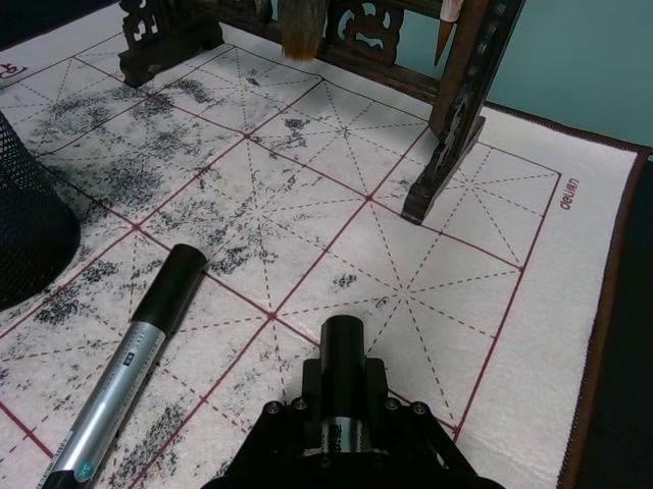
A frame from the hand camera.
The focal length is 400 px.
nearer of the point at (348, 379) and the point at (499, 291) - The point at (348, 379)
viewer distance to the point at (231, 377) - 182 millimetres
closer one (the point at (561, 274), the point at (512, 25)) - The point at (512, 25)
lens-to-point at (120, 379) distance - 165 millimetres
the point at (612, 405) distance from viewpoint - 178 millimetres
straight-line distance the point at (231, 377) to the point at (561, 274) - 185 millimetres
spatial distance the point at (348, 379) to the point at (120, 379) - 95 millimetres
